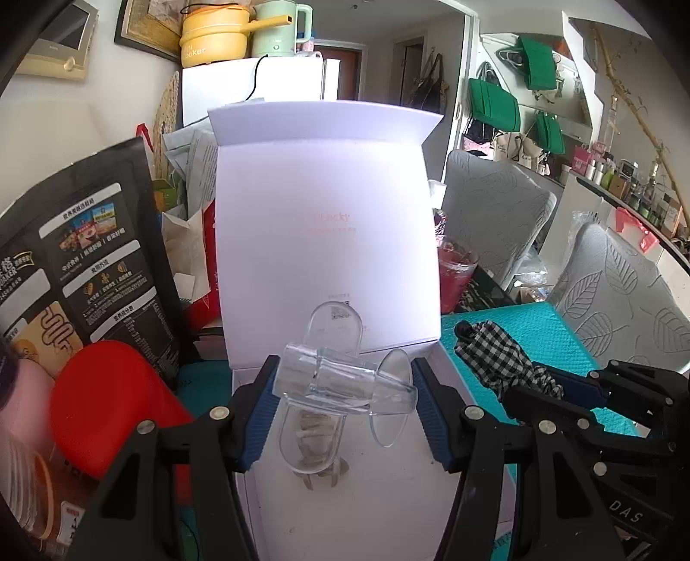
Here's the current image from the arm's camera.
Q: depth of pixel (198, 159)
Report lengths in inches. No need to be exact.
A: 13 inches
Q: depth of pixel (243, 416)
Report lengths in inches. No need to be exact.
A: 3 inches
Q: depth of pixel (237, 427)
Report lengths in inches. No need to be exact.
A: 3 inches
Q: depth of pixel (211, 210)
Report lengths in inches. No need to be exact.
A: 11 inches
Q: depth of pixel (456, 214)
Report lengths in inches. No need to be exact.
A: 32 inches
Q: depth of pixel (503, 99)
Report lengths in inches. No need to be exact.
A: 47 inches
